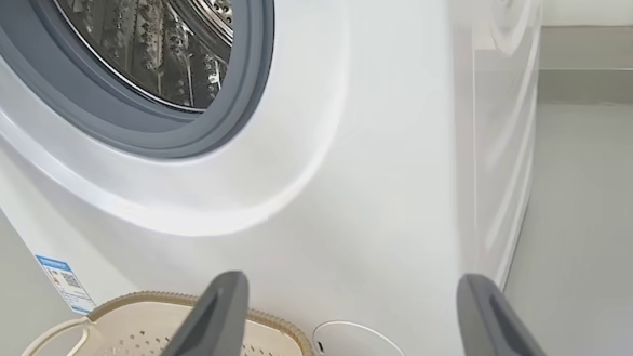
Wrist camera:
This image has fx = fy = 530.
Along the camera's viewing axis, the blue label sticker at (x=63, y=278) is 741mm out.
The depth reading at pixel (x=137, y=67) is 647mm.
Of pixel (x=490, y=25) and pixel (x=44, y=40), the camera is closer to pixel (x=490, y=25).
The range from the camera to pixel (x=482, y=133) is 432mm.
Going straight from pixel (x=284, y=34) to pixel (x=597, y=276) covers 545mm.
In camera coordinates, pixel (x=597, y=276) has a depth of 688mm.
